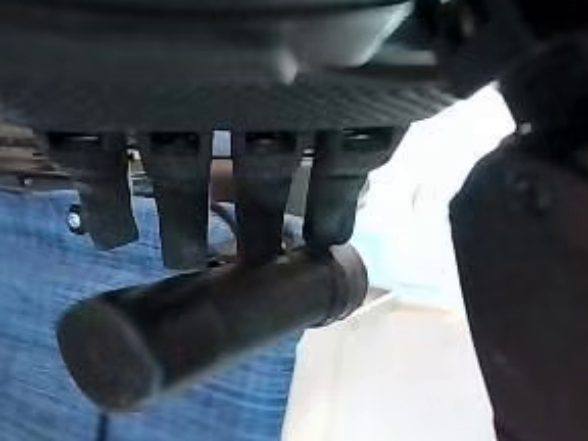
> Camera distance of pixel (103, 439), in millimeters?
It's 330 mm away.
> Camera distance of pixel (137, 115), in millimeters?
It's 76 mm away.
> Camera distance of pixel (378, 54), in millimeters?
It's 67 mm away.
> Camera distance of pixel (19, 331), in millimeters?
It's 351 mm away.
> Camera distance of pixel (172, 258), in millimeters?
It's 155 mm away.
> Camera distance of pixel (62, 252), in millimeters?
It's 339 mm away.
